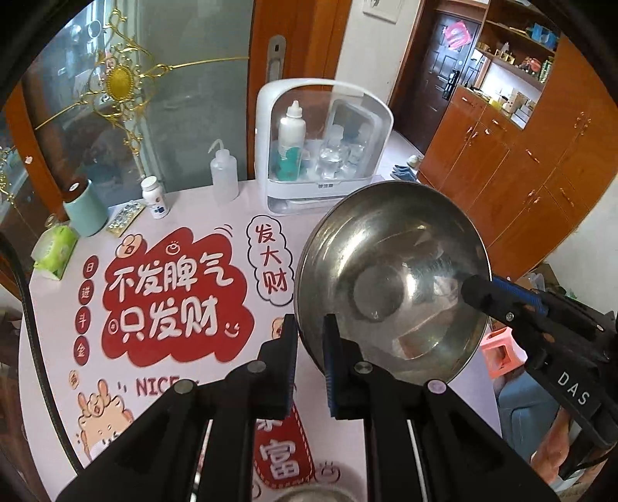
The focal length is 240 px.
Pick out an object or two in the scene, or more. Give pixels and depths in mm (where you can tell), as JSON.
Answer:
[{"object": "pill bottle", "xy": [155, 197], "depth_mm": 439}, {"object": "squeeze bottle", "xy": [224, 173], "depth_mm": 479}, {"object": "teal cup", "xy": [85, 211]}, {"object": "round table", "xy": [240, 204], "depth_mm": 546}, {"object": "large steel bowl", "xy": [389, 285], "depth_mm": 151}, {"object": "tissue pack", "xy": [53, 250]}]

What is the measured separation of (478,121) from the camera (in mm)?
1202

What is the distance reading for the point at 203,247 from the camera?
0.47 meters

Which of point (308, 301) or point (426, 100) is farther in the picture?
point (426, 100)

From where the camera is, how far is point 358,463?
281 mm

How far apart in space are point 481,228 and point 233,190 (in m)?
1.79

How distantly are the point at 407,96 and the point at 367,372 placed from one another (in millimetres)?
3369

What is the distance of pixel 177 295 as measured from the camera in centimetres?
39.9

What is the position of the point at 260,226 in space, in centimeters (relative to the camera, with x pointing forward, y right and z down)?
(51.5, -10.5, -7.8)

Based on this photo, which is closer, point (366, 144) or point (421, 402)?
point (421, 402)

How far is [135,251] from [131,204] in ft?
0.53

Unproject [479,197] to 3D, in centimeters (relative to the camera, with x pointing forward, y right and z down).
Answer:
(142.5, 131.8, -49.2)

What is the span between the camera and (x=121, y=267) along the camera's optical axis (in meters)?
0.40

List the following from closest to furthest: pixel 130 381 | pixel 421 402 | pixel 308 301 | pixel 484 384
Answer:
pixel 421 402 → pixel 308 301 → pixel 130 381 → pixel 484 384

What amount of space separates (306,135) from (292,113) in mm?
60

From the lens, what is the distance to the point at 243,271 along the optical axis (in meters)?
0.45

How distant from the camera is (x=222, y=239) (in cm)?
48.3

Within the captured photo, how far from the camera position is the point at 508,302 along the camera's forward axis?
9.3 cm
